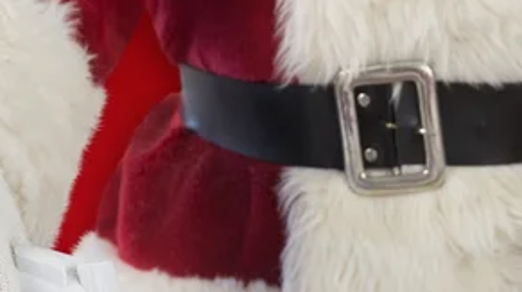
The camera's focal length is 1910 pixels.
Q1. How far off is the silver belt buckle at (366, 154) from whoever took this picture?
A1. 42.4 inches

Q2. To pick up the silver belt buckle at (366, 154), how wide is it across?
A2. 2.1 inches

